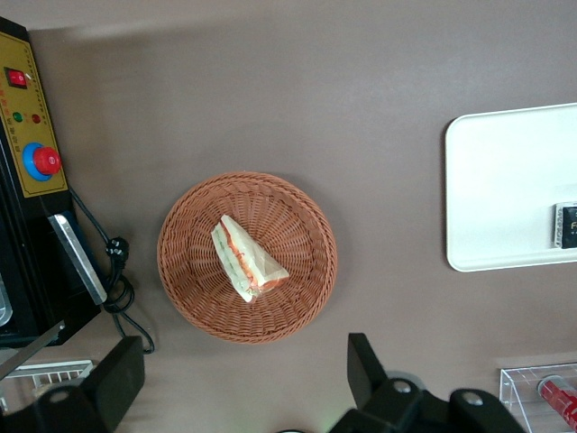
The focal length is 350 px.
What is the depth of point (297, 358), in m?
0.67
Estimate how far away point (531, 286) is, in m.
0.62
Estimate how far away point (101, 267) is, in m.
0.63
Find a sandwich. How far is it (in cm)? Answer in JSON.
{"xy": [245, 260], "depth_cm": 52.1}
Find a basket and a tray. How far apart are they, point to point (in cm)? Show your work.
Basket: pixel (194, 298), depth ≈ 60.6 cm
Tray: pixel (504, 189), depth ≈ 58.2 cm
Difference across the image ≈ 55.7 cm
Depth difference = 60.6 - 58.2 = 2.4 cm
Straight-line distance = √(difference across the image² + depth difference²) = √(55.7² + 2.4²) = 55.8 cm
